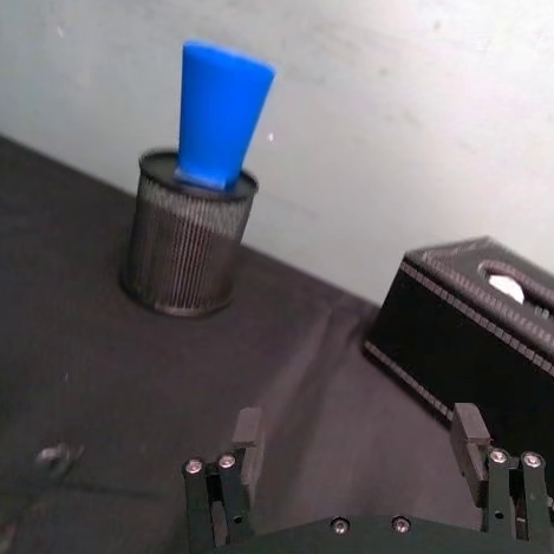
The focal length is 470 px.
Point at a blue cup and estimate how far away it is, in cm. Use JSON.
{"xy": [226, 84], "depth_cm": 28.9}
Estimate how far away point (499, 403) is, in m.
0.292
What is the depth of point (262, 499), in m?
0.235
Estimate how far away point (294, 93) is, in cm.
65.3
